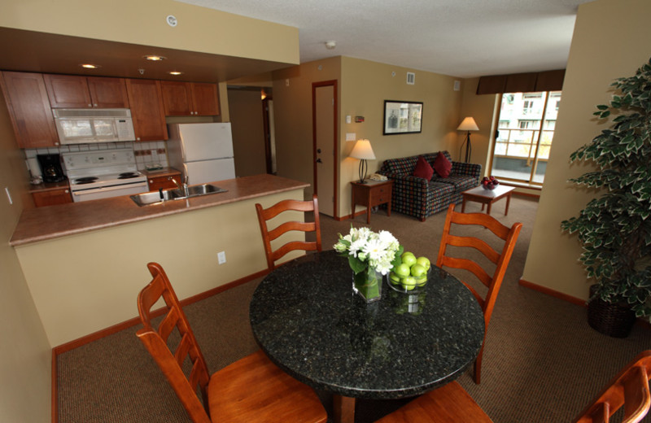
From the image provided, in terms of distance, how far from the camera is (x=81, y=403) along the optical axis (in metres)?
1.77

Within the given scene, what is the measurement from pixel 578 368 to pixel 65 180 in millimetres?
5454

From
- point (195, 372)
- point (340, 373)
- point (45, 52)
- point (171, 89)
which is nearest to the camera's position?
point (340, 373)

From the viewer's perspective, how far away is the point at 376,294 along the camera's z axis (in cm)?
139

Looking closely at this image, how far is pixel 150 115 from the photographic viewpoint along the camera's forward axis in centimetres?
413

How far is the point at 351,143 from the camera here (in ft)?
15.3

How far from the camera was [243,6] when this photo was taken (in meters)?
2.38

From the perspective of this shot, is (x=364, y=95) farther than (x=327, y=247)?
Yes

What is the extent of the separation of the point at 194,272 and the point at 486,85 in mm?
6604

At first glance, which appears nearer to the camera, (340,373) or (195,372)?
(340,373)

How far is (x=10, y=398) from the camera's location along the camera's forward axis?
3.90 feet

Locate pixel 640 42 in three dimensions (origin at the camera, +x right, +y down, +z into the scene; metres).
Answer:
(2.19, -1.17, 2.09)

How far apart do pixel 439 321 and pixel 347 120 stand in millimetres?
3708

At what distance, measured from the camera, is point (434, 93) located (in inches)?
235

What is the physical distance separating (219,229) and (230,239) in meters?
0.16

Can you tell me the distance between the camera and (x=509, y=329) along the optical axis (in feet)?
7.70

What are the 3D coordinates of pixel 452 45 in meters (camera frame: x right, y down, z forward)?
(1.56, -2.03, 3.67)

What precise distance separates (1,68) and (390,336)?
14.7 ft

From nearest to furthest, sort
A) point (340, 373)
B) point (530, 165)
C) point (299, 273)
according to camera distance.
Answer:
point (340, 373) → point (299, 273) → point (530, 165)

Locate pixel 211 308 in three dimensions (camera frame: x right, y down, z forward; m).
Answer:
(-1.00, 0.85, 2.64)

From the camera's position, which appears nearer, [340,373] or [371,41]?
[340,373]

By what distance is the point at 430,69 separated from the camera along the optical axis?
5488 millimetres

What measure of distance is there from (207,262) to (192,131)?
86.6 inches
